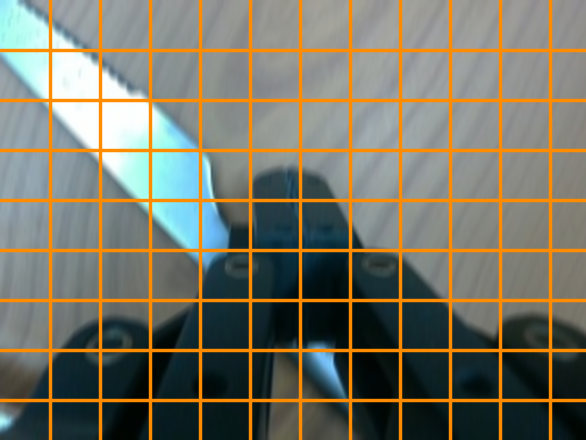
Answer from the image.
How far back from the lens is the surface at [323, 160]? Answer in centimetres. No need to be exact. 11
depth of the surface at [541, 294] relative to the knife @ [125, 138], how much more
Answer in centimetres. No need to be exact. 2
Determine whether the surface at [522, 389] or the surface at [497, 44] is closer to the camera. surface at [522, 389]
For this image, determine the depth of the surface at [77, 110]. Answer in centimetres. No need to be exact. 10
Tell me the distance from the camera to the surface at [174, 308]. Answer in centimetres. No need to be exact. 11
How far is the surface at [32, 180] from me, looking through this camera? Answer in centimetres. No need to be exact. 10
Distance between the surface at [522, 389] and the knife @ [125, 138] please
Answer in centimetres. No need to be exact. 10
